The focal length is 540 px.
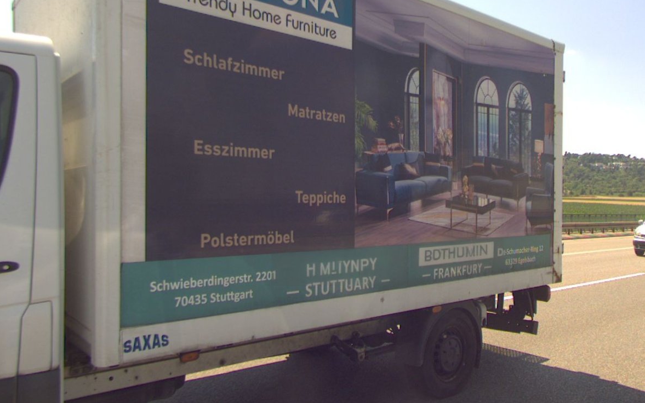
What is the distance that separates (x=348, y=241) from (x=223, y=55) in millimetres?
1317

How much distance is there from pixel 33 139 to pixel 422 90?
250cm

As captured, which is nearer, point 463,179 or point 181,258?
point 181,258

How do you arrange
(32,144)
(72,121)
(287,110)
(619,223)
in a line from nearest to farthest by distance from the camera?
(32,144) < (72,121) < (287,110) < (619,223)

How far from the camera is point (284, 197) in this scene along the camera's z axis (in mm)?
3137

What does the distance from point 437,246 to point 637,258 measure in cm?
1445

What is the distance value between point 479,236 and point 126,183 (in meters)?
2.67

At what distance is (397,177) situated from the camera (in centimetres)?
372

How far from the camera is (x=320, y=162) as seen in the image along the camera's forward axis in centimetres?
332

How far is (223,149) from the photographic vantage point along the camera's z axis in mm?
2967

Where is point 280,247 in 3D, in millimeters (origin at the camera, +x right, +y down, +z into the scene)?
(-240, 251, 3117)

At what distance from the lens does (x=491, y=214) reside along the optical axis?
4.42 m

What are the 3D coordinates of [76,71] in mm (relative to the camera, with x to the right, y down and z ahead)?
(-1189, -607, 2686)

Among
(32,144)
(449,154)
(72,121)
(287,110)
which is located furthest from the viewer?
(449,154)

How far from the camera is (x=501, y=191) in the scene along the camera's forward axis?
176 inches

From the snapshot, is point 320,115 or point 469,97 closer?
point 320,115

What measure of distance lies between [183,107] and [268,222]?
77 cm

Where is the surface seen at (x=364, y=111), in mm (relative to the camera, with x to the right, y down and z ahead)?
(273, -558, 3524)

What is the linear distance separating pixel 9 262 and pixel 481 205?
3.25 meters

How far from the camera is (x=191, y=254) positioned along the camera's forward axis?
2932 millimetres

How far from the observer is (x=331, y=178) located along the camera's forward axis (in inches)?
133

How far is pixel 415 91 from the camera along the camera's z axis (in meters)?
3.81
